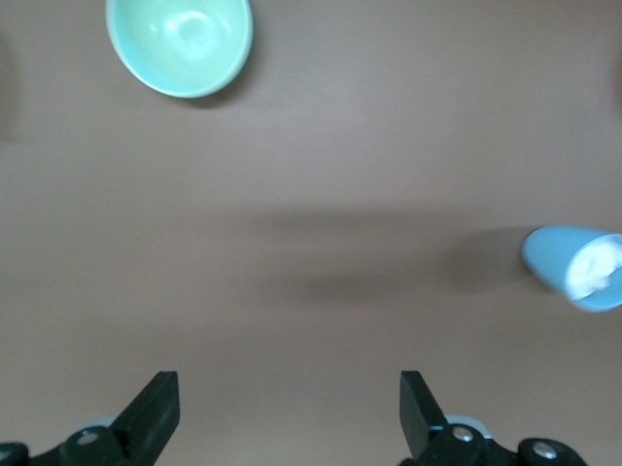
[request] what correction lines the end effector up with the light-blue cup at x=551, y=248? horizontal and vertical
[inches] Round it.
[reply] 11 inches to the right, 1 inch up
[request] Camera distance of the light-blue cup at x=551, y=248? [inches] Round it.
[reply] 17 inches
